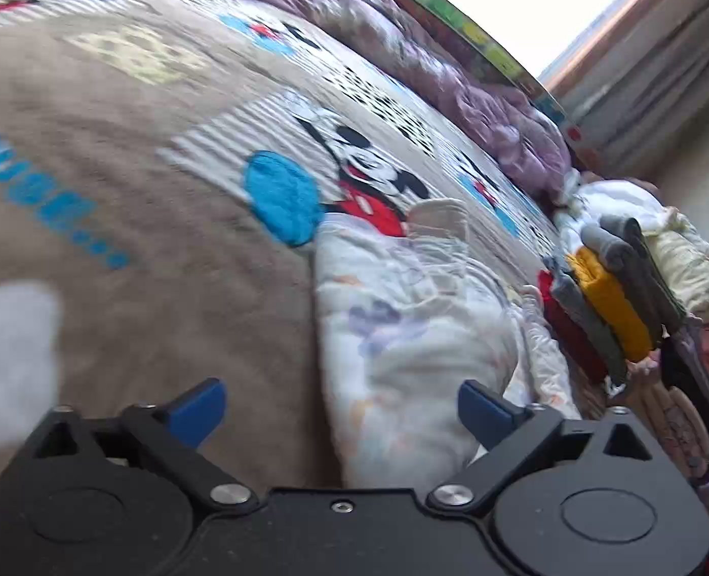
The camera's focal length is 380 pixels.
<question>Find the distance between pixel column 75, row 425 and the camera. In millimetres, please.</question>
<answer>72 mm</answer>
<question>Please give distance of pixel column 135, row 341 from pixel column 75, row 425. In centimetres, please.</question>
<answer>8.4 cm</answer>
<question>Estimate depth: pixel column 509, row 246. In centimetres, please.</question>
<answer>64.4 cm</answer>
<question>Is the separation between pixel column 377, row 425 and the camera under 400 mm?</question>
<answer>yes</answer>
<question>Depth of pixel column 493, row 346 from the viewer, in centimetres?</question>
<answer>20.9 cm</answer>
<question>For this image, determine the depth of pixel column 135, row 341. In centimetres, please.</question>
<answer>15.0 cm</answer>
